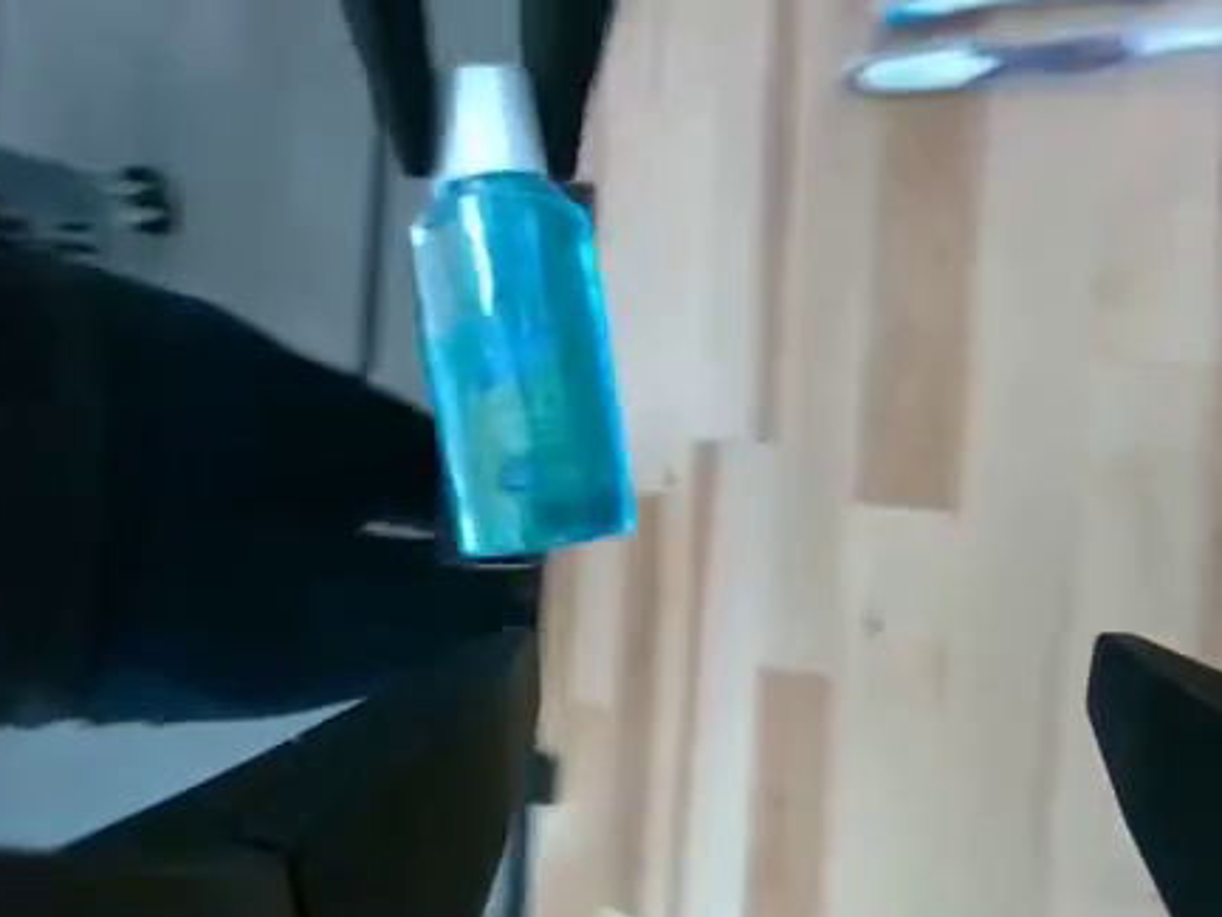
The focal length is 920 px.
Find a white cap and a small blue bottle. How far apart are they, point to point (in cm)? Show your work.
White cap: pixel (486, 117), depth ~ 16.3 cm
Small blue bottle: pixel (517, 356), depth ~ 16.7 cm
Gap across the image ~ 4.2 cm
Depth gap = 16.7 - 16.3 = 0.4 cm
Distance = sqrt(gap across the image**2 + depth gap**2) = sqrt(4.2**2 + 0.4**2) = 4.2 cm
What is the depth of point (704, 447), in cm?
43.6
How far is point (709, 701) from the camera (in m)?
0.430
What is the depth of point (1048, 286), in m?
0.342
